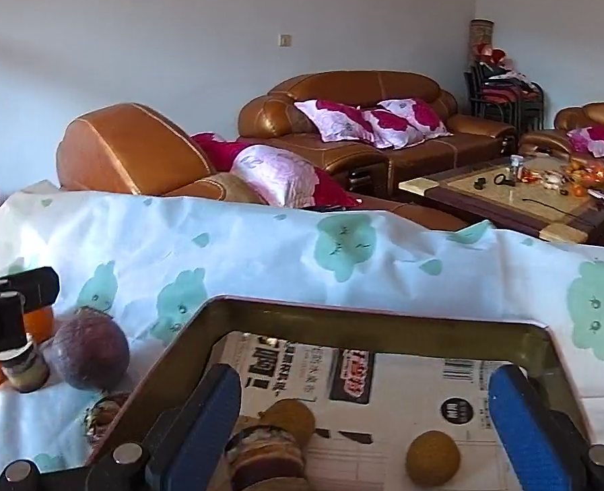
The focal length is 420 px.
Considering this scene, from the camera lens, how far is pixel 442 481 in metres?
0.155

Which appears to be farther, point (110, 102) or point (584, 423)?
point (110, 102)

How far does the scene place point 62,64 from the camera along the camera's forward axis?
1856 millimetres

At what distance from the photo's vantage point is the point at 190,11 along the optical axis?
220.7cm

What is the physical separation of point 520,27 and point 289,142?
10.313 ft

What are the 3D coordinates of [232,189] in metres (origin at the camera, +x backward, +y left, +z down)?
(-1.180, 0.202, -0.161)

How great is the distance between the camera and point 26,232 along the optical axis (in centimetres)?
35.1

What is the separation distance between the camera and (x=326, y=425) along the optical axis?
0.667 ft

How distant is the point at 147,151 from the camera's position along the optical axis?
118.2 cm

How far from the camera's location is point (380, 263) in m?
0.263

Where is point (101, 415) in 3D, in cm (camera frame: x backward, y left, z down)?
(-18.5, 10.8, 8.6)

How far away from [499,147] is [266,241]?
3.282m

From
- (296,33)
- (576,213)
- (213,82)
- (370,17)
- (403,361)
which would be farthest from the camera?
(370,17)

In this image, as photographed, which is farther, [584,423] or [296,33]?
[296,33]

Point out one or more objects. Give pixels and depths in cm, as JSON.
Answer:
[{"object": "tray", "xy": [378, 319], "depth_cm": 22.3}, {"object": "yellow round fruit", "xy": [432, 459], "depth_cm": 15.7}]

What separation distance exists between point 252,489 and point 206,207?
0.234 m

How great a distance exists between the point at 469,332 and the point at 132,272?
0.256 metres

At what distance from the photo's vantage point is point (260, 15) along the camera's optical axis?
250.2cm
